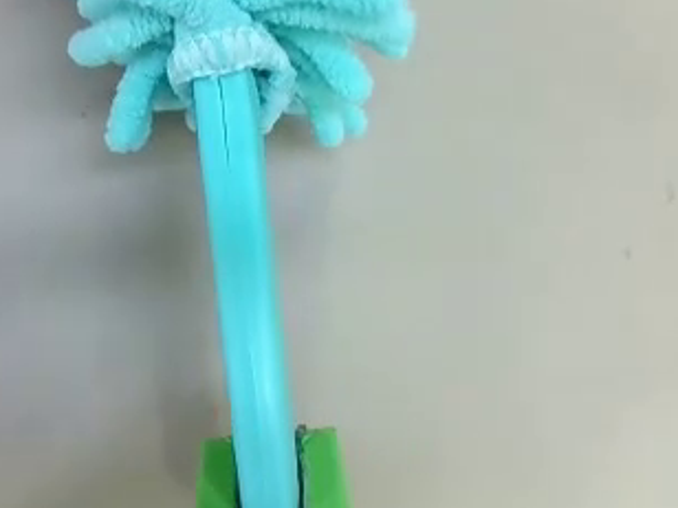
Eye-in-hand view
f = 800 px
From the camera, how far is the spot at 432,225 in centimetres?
About 21.9 centimeters.
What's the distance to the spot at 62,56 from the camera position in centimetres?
Its depth is about 18.8 centimeters.
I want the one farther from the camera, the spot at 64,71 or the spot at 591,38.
The farther one is the spot at 591,38.
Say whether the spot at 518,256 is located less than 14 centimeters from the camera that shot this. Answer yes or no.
no
